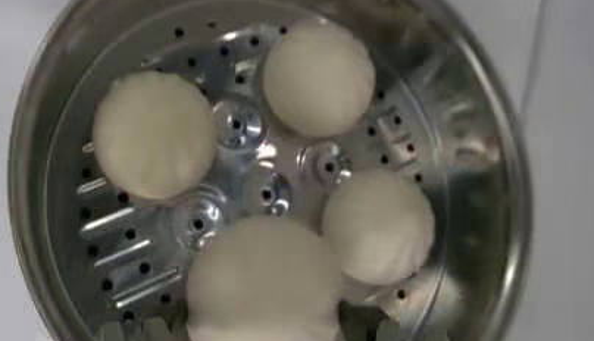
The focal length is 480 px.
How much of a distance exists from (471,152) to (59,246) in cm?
26.0

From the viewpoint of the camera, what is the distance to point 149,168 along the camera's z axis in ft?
0.87

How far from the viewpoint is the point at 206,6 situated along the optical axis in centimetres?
32.7

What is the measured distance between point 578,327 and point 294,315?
470mm

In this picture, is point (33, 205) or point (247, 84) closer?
point (33, 205)

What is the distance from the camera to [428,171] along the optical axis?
0.34 m

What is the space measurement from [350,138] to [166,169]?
13.4 centimetres

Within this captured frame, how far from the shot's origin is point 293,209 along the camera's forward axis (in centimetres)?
32.0

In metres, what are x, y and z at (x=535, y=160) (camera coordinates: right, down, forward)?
(0.270, -0.010, 0.584)

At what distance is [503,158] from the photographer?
30.7 cm

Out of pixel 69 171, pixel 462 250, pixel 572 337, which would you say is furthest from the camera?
pixel 572 337

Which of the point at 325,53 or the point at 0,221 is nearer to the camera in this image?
the point at 325,53

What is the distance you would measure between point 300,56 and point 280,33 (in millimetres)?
42

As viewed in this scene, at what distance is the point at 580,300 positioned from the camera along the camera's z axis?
22.37 inches

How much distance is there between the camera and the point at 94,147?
272mm

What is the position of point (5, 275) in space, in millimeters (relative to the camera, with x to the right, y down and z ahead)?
(-250, 90, 381)

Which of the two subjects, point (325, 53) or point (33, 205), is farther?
point (325, 53)

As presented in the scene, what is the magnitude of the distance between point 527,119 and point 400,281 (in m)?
0.37

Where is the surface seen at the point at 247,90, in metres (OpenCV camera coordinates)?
(-0.034, -0.054, 0.329)

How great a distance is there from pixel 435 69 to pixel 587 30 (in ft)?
1.40

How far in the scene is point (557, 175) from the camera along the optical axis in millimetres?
591

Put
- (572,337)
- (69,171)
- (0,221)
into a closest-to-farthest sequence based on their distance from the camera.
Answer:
(69,171)
(0,221)
(572,337)

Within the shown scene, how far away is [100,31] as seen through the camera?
0.27 meters
